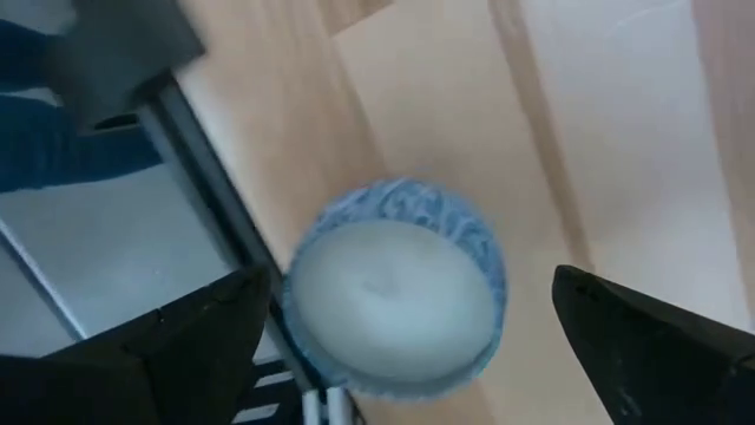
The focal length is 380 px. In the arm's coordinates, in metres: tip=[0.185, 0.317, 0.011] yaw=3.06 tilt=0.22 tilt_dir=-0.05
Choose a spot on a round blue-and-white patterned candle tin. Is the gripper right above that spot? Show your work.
Round blue-and-white patterned candle tin: pixel (394, 291)
Where the gripper would land: (415, 279)
Offset right in the image ≈ -0.003 m
Offset up in the image ≈ 0.005 m, after correcting for the viewing angle (in raw pixels, the point is below the landing spot)
Image right, in the arm's axes = (cos(yaw), sin(yaw)) = (cos(3.06), sin(3.06)) = (-0.997, 0.082)
Image up, in the arm's axes = (-sin(yaw), cos(yaw)) = (-0.082, -0.997)
Move = offset right × image right + offset up × image up = -0.003 × (-0.997, 0.082) + 0.005 × (-0.082, -0.997) = (0.003, -0.005) m
New position = tip + move = (0.185, 0.317) + (0.003, -0.005) = (0.188, 0.312) m
Distance to move = √(0.003² + (-0.005)²) = 0.006 m
Lined up (within 0.02 m)? 0.006 < 0.02, so yes
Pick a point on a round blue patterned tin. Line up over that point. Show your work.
Round blue patterned tin: pixel (407, 201)
Where the gripper would land: (415, 279)
Offset right in the image ≈ -0.001 m
Offset up in the image ≈ 0.027 m
Image right, in the arm's axes = (cos(yaw), sin(yaw)) = (cos(3.06), sin(3.06)) = (-0.997, 0.082)
Image up, in the arm's axes = (-sin(yaw), cos(yaw)) = (-0.082, -0.997)
Move = offset right × image right + offset up × image up = -0.001 × (-0.997, 0.082) + 0.027 × (-0.082, -0.997) = (-0.001, -0.027) m
New position = tip + move = (0.185, 0.317) + (-0.001, -0.027) = (0.184, 0.290) m
Distance to move = √((-0.001)² + (-0.027)²) = 0.027 m
Lined up already (within 0.02 m)? 0.027 ≥ 0.02, so no
